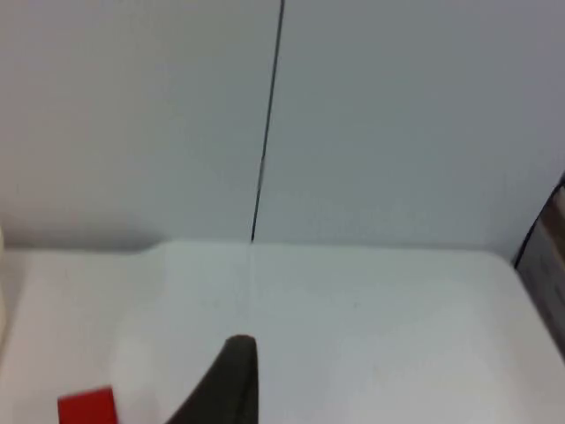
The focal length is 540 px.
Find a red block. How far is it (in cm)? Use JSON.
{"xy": [86, 408], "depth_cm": 48.2}
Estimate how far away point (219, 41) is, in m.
0.528
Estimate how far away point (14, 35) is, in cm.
50.8
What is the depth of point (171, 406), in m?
0.543
